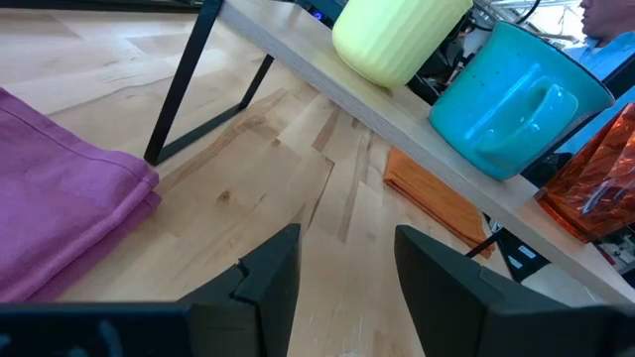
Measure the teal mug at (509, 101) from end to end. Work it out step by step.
Physical size ≈ 10.9 cm
Edge pixels: (466, 68), (558, 139)
Size in pixels = √((558 - 466)² + (139 - 68)²) = 116 px
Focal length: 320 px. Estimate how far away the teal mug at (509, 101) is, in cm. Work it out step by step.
Distance from the camera = focal length · physical size / size in pixels = 320 · 10.9 / 116 = 30.1 cm
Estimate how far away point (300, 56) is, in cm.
25.8
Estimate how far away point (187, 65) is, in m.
0.250
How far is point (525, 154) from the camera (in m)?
0.287
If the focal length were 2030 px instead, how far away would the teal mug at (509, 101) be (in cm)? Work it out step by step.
Distance from the camera = focal length · physical size / size in pixels = 2030 · 10.9 / 116 = 190.8 cm
